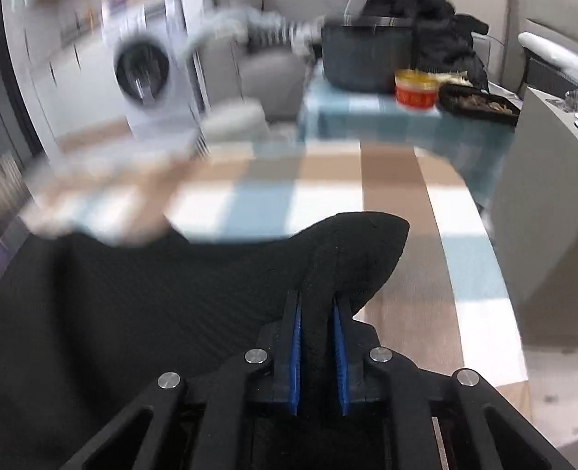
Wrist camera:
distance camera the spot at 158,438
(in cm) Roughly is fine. 5 cm
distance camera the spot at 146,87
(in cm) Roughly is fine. 166 cm
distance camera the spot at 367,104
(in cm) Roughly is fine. 66 cm
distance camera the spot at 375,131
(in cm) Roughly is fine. 67 cm
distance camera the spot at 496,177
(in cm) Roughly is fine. 66 cm
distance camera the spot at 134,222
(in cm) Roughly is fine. 29 cm
